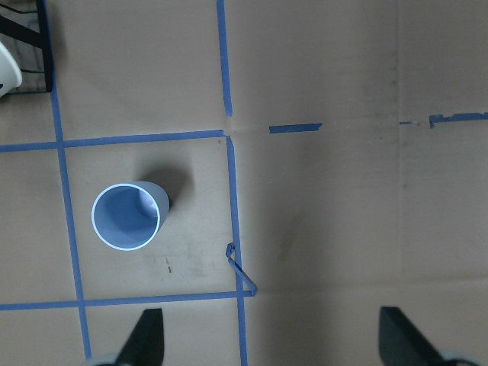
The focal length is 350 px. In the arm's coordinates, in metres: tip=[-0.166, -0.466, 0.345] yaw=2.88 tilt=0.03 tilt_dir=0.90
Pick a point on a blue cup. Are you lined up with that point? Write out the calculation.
Blue cup: pixel (130, 211)
Spot straight below the gripper: (257, 192)
Error right in the picture: about -0.178 m
Error up in the picture: about -0.023 m
Picture right, in the arm's axes = (cos(yaw), sin(yaw)) = (cos(2.88), sin(2.88)) = (-0.966, 0.259)
Picture up, in the arm's axes = (-sin(yaw), cos(yaw)) = (-0.259, -0.966)
Move = error right * picture right + error up * picture up = -0.178 * (-0.966, 0.259) + (-0.023) * (-0.259, -0.966) = (0.178, -0.024) m
Target = tip + move = (-0.166, -0.466) + (0.178, -0.024) = (0.012, -0.490) m
Length of the move = sqrt(0.178^2 + (-0.024)^2) = 0.180 m
Lined up (within 0.02 m)? 0.180 >= 0.02, so no
